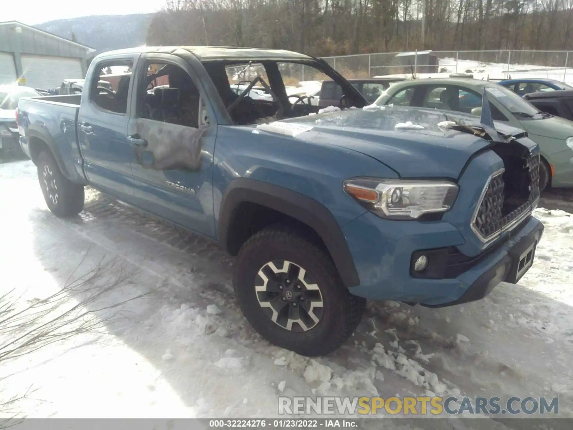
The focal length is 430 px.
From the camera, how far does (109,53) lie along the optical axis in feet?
14.2

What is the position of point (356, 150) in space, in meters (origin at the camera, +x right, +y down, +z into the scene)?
(0.38, -0.35, 2.37)

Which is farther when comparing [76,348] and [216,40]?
[216,40]

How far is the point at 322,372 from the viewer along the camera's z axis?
103 inches

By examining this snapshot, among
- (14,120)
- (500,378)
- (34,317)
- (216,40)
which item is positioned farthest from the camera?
(216,40)

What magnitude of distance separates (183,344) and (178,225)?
1062 millimetres

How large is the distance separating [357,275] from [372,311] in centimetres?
108

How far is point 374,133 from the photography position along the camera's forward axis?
2.61 meters

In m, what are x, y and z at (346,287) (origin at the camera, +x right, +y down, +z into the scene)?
(0.34, 0.41, 2.47)

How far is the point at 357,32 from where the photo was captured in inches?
1679

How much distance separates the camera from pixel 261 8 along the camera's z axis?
1548 inches

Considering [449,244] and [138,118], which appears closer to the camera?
[449,244]

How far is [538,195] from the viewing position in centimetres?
310

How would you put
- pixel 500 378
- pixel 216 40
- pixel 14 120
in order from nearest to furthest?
pixel 500 378
pixel 14 120
pixel 216 40

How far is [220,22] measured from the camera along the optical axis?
36.9 metres

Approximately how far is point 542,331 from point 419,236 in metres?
1.56

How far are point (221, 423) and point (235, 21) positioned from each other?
39638 millimetres

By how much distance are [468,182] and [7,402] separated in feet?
9.06

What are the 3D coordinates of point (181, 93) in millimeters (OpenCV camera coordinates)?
(-824, -953, 3414)

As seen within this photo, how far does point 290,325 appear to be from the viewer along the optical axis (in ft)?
8.91

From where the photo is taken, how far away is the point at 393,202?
2.20 m

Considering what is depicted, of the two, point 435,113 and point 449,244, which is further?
point 435,113

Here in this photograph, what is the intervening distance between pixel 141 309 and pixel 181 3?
4055 centimetres
